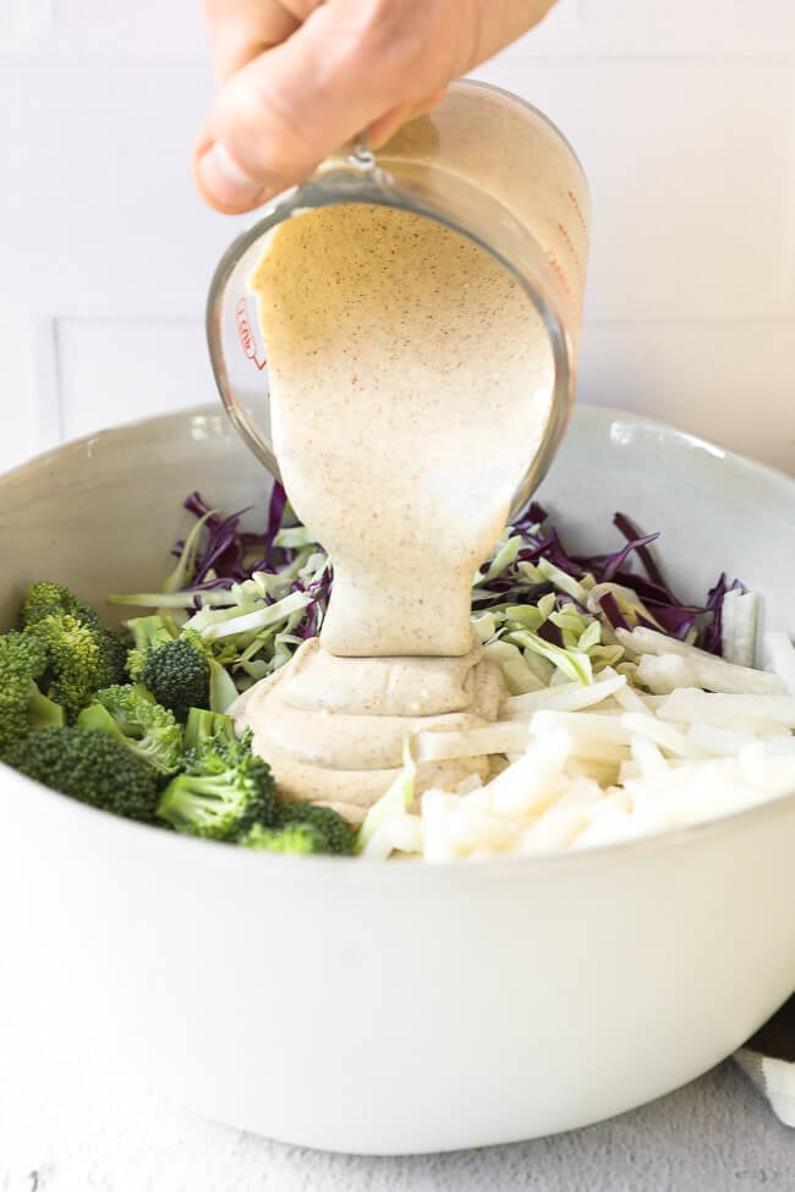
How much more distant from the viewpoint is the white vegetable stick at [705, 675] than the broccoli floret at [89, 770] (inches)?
about 3.4 inches

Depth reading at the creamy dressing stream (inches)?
about 20.7 inches

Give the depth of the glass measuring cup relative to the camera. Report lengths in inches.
about 18.3 inches

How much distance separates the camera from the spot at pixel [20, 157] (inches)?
about 26.0 inches

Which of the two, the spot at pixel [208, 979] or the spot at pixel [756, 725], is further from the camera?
the spot at pixel [756, 725]

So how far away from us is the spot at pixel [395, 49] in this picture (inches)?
about 16.9 inches

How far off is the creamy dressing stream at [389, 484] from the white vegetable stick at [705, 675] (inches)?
about 4.6 inches

